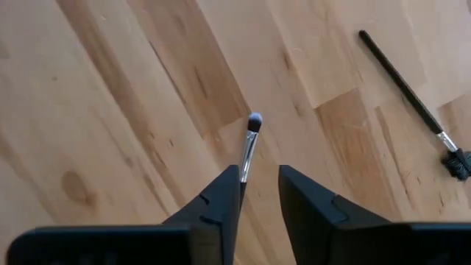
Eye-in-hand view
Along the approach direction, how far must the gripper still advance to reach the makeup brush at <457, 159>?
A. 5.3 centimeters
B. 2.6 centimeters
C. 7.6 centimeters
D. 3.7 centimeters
C.

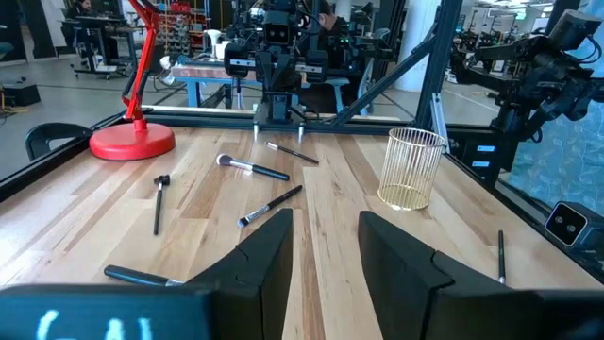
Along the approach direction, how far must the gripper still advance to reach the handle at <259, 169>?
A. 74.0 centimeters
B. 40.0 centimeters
B.

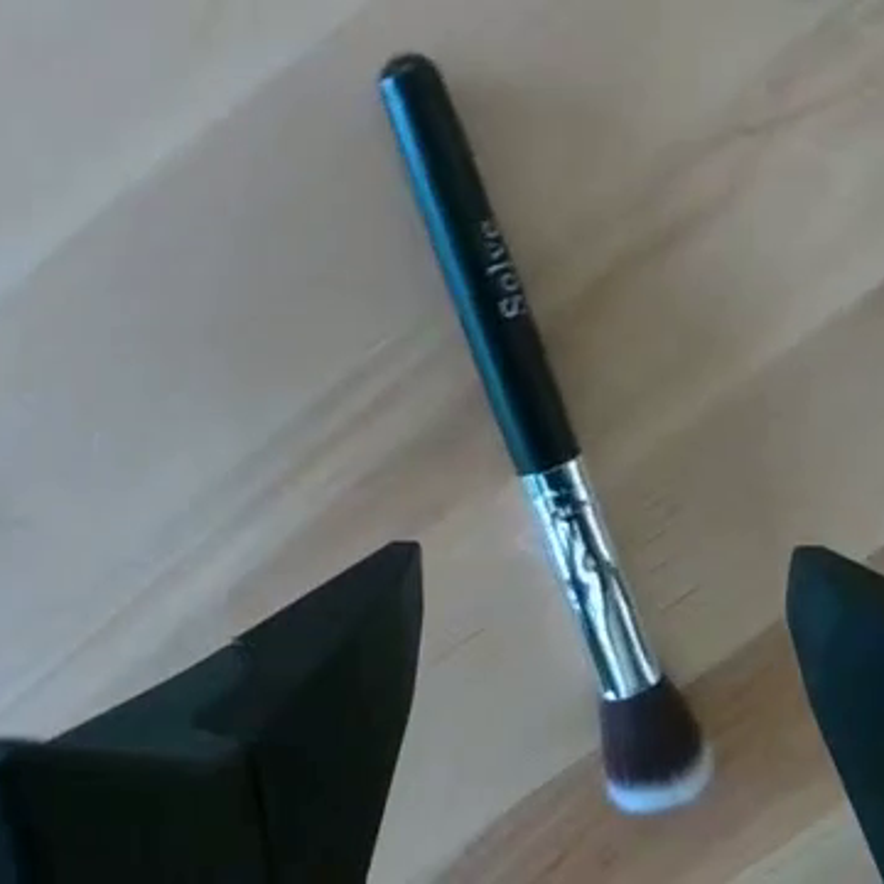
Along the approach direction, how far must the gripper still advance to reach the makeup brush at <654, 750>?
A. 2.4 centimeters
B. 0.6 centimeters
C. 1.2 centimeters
A.

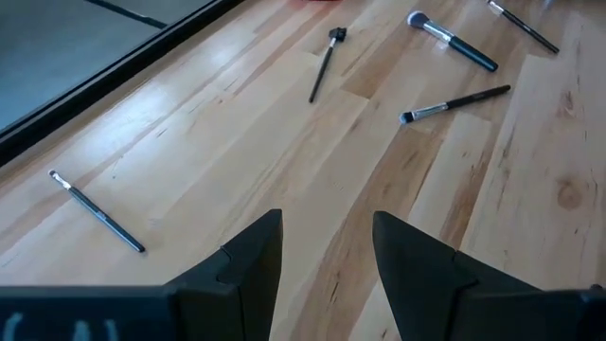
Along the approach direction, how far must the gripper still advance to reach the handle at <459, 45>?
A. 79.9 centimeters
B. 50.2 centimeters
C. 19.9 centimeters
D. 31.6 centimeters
D.

